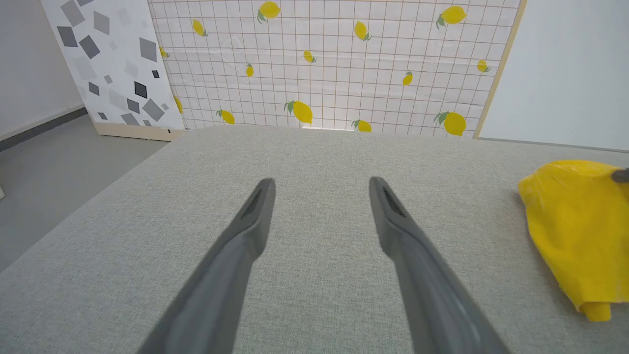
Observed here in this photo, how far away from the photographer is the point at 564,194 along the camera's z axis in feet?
0.696

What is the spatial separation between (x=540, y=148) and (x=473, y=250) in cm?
33.7

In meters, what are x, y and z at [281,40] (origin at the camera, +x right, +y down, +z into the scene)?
(-0.112, -0.454, 0.848)

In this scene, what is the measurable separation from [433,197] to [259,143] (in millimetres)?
278

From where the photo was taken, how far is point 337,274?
0.676 feet

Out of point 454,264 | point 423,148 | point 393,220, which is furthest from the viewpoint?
point 423,148

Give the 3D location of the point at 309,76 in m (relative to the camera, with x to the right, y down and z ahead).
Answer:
(-0.013, -0.344, 0.901)

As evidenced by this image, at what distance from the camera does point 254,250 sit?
0.264ft

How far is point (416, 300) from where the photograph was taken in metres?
0.062

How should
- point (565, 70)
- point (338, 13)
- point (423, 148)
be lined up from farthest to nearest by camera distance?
point (565, 70)
point (338, 13)
point (423, 148)

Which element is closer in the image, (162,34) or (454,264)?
(454,264)

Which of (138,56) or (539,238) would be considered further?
(138,56)

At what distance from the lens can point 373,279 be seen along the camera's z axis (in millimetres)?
202

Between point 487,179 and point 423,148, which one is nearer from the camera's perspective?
point 487,179

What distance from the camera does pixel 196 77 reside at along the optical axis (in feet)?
3.205

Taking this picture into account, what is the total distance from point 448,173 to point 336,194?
0.164 m

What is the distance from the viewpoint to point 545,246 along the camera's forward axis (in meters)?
0.204

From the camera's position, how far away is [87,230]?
0.258m

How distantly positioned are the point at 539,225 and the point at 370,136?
276 millimetres

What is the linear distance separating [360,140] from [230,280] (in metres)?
0.385

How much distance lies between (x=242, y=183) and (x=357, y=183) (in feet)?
0.490

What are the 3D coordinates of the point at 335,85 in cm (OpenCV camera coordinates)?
(8.4, -31.3, 90.2)

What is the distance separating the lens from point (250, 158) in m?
0.365
